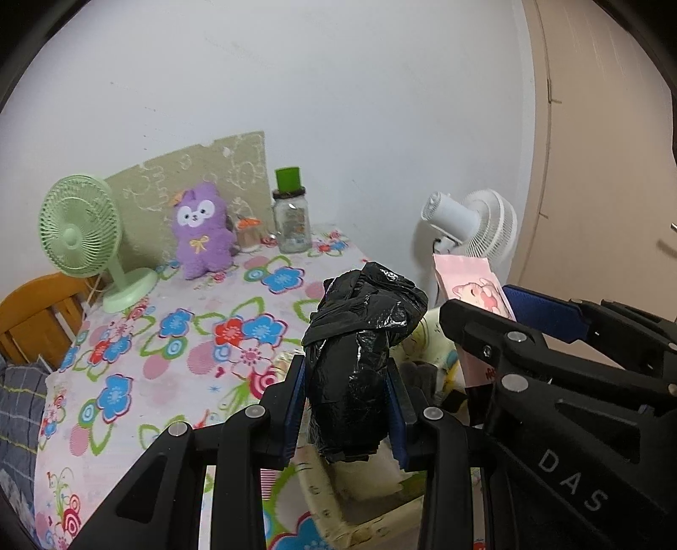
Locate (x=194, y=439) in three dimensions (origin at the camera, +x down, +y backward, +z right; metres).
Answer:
(0.047, -0.065, -0.048)

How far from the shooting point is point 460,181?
2.554ft

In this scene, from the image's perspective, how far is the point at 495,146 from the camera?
0.732 m

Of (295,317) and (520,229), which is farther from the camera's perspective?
(520,229)

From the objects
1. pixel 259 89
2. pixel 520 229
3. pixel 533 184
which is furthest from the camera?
pixel 520 229

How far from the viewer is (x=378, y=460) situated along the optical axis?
0.499ft

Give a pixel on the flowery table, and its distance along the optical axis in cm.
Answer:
(169, 339), 36.1 cm

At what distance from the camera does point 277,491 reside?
190mm

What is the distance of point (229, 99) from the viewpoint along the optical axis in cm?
44.0

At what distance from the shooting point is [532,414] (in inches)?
1.49

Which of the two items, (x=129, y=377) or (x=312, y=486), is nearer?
(x=312, y=486)

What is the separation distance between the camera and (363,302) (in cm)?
11.6

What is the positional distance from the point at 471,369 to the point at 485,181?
974mm

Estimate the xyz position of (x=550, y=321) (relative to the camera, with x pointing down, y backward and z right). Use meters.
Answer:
(0.013, -0.098, 0.104)

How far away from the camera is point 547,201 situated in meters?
0.777

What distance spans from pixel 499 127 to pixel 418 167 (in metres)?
0.430

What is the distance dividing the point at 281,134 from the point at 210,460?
660 mm

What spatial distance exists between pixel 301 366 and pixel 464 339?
68 mm
